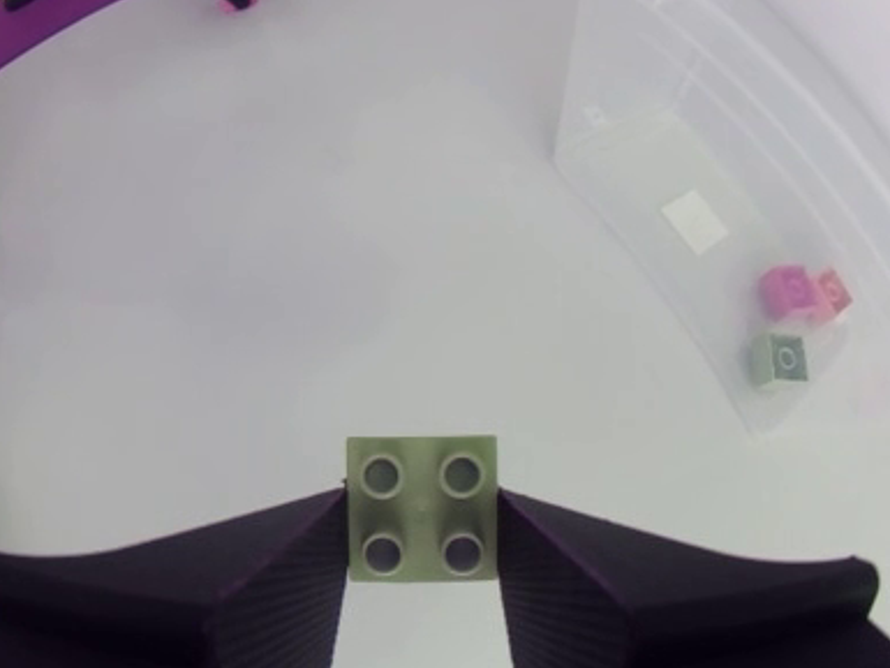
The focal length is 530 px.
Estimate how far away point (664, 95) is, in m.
0.192
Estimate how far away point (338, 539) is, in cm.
9.2
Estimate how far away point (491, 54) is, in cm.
35.3
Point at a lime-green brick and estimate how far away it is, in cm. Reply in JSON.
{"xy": [421, 511], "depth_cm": 10.1}
